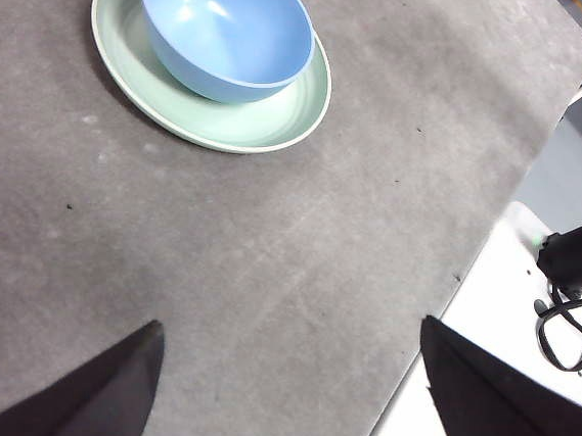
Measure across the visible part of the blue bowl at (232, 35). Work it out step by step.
True size ≈ 13.5 cm
Edge pixels: (149, 38), (313, 38)
Apparent size = 313 − 149 = 164 px
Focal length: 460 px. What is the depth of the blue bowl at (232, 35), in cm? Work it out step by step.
Distance from the camera = focal length × true size / apparent size = 460 × 13.5 / 164 = 37.9 cm
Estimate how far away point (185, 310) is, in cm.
30.9
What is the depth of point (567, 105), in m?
0.669
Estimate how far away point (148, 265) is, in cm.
30.9
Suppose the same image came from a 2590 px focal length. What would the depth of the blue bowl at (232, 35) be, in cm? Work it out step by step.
Distance from the camera = focal length × true size / apparent size = 2590 × 13.5 / 164 = 213.2 cm
